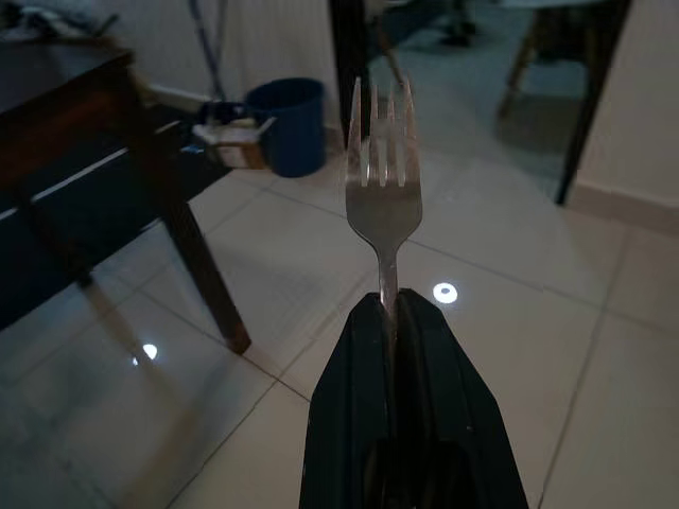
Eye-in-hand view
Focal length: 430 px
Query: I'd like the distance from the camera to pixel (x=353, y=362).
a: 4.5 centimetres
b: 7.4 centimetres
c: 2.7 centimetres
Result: b
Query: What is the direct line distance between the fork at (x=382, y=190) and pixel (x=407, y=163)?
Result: 1.4 centimetres
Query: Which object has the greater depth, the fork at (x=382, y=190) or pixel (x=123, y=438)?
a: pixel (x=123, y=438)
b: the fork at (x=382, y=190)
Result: a
